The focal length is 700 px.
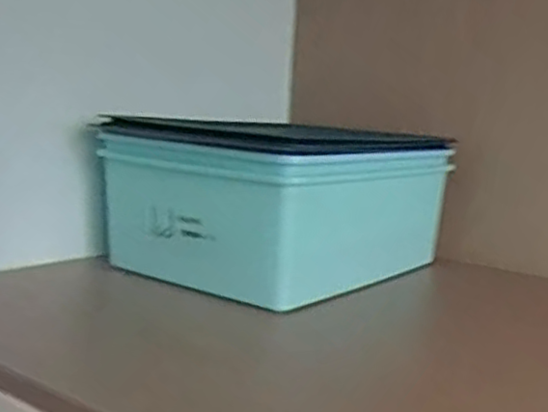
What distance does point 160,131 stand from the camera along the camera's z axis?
602 mm

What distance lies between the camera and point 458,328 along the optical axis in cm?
83.3

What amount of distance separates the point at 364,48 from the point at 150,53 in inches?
10.27

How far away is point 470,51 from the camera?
771mm

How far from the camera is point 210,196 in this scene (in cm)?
57.3

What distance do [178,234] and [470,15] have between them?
1.337 feet

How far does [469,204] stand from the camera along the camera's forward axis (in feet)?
2.64

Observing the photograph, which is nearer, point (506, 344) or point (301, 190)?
point (301, 190)

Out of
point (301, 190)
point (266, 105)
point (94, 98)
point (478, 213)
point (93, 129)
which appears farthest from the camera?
point (266, 105)

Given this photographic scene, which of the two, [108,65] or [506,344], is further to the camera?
[506,344]

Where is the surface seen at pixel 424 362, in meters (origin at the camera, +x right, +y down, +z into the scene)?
(0.187, 0.193, 0.844)

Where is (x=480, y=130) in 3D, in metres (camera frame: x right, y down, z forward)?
(0.234, -0.085, 0.784)

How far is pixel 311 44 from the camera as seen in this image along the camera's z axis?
0.90m

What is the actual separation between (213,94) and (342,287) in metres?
0.38

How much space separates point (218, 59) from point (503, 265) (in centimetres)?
41.8

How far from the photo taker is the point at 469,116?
0.79 meters

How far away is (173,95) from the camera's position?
2.719ft

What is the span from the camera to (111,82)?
0.73 metres

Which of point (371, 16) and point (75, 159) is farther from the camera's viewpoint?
point (371, 16)

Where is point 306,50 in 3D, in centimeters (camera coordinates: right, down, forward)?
(4.2, -19.5, 89.8)

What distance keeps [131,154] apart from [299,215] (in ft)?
0.56

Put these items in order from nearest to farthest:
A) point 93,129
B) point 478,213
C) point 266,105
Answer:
1. point 93,129
2. point 478,213
3. point 266,105

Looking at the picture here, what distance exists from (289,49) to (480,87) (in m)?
0.28
